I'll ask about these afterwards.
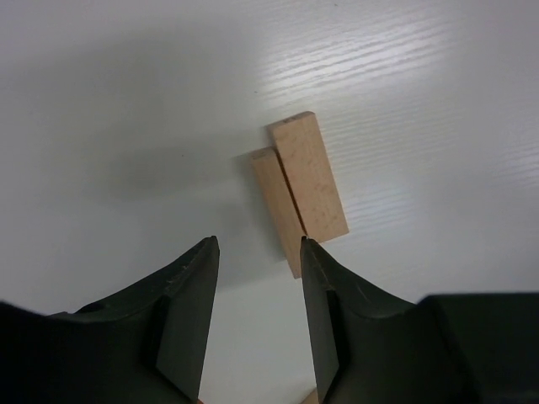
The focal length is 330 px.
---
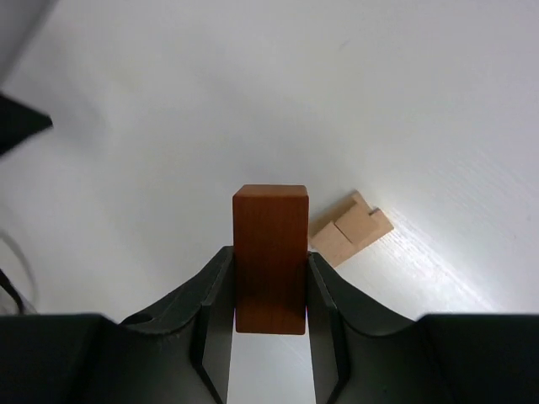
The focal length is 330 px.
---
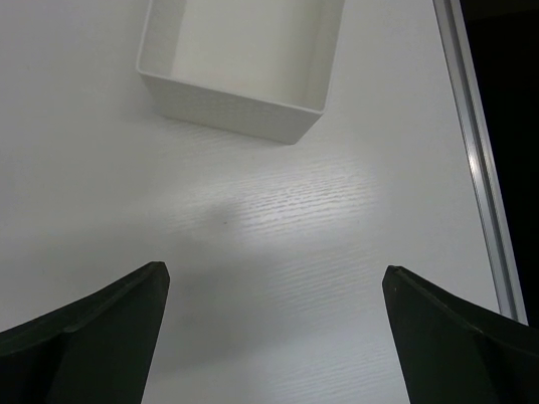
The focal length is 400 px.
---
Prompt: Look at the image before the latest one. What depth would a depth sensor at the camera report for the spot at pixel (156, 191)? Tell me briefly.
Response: It's about 402 mm away.

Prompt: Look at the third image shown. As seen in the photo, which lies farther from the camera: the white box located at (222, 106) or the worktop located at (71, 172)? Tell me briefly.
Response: The worktop is the farther one.

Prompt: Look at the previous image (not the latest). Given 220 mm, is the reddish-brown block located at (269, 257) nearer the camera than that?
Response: Yes.

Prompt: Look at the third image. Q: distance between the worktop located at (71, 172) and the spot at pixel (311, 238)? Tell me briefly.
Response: Roughly 207 mm.

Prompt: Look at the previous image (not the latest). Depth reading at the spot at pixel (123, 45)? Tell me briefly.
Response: Depth: 403 mm.

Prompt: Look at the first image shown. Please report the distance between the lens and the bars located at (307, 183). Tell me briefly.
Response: Estimated at 186 mm.

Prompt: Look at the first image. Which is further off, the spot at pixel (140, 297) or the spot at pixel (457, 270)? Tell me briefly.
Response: My answer is the spot at pixel (457, 270).

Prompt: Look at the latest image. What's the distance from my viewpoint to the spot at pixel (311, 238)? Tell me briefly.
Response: Roughly 346 mm from the viewpoint.

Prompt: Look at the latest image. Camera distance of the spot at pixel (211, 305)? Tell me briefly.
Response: The spot at pixel (211, 305) sits about 333 mm away.

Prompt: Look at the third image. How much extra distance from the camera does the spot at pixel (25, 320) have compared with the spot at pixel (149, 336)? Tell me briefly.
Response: I'd say 188 mm.

